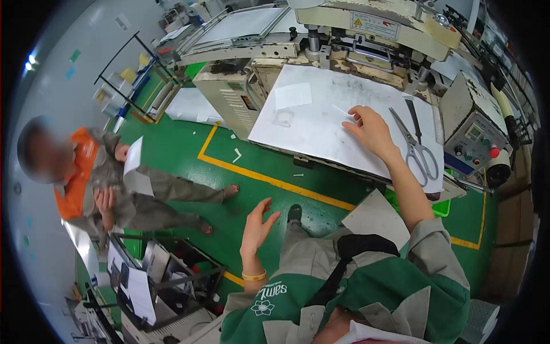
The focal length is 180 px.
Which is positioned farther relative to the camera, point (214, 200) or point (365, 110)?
point (214, 200)

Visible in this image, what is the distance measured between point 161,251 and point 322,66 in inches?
51.20

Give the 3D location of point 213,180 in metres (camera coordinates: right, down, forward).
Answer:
(-0.565, 0.063, 1.518)

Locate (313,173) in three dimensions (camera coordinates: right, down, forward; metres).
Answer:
(0.282, 0.005, 1.303)

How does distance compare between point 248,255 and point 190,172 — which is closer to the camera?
point 248,255

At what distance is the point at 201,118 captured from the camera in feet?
5.34

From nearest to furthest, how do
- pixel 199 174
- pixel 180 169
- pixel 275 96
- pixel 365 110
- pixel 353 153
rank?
pixel 365 110 → pixel 353 153 → pixel 275 96 → pixel 199 174 → pixel 180 169

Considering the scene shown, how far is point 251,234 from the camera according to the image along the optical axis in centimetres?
37.7

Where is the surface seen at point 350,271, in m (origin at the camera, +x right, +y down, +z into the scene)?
(0.127, 0.167, 0.249)

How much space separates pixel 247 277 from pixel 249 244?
0.08 metres

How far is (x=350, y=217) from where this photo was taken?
934 millimetres

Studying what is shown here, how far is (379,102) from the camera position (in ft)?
1.31

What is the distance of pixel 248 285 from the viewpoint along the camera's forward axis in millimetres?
342

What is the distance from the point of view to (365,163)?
0.36 m

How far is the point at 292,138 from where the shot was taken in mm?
418

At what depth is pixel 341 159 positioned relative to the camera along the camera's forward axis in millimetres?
377

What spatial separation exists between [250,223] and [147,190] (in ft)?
1.71

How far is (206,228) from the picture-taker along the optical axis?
1358mm

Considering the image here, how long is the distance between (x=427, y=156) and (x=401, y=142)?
0.287ft

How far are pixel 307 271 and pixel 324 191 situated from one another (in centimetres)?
109.0

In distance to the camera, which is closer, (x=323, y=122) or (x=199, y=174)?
(x=323, y=122)

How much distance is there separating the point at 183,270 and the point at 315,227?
3.176 ft

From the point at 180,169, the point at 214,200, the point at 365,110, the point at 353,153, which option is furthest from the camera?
the point at 180,169
